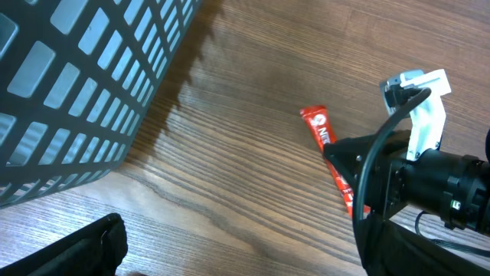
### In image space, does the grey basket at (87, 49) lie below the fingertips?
no

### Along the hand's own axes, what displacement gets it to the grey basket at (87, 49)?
9.5 cm left, 5.5 cm up, 8.6 cm forward

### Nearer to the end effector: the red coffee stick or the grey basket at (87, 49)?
the grey basket

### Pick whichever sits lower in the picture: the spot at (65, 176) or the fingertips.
the fingertips

